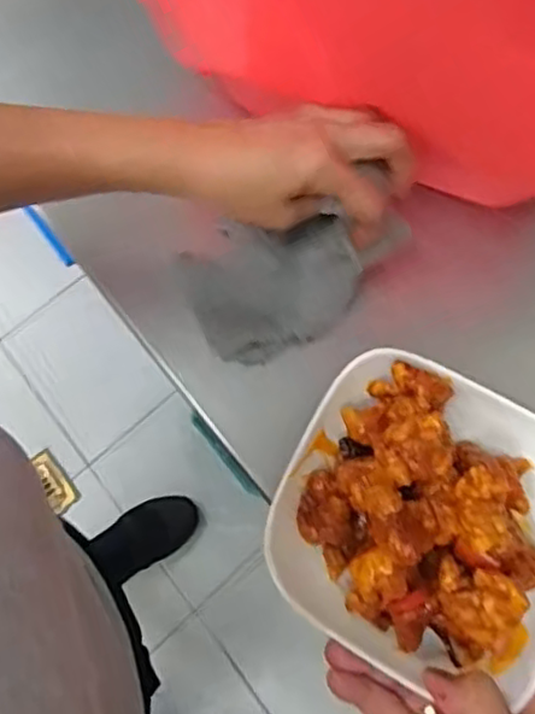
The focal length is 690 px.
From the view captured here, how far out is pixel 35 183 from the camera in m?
0.369

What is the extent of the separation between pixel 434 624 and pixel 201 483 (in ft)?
3.111

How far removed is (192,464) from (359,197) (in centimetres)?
101.1

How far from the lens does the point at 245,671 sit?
4.176 feet

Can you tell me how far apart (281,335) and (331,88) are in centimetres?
16.3

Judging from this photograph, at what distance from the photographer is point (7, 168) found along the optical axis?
35.6 cm

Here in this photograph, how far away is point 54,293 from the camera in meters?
1.390

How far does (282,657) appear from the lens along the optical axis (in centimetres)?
127.7

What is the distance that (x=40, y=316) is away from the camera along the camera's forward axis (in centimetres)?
138.8

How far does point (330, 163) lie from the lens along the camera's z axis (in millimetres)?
354

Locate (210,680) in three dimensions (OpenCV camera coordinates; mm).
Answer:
(-102, 504, 1272)

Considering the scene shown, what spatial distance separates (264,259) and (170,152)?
14.4 centimetres

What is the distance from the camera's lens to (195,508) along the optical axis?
132.1 cm

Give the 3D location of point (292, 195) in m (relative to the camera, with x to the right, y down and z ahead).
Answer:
(0.013, -0.090, 0.365)

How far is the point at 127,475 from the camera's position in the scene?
1.334 m

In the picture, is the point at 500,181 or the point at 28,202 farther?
the point at 500,181

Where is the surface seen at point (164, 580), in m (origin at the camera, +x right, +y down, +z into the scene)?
(-0.186, 0.364, 1.300)

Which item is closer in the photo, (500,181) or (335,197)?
(335,197)

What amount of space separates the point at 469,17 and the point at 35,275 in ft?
4.004

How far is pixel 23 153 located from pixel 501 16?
255 mm
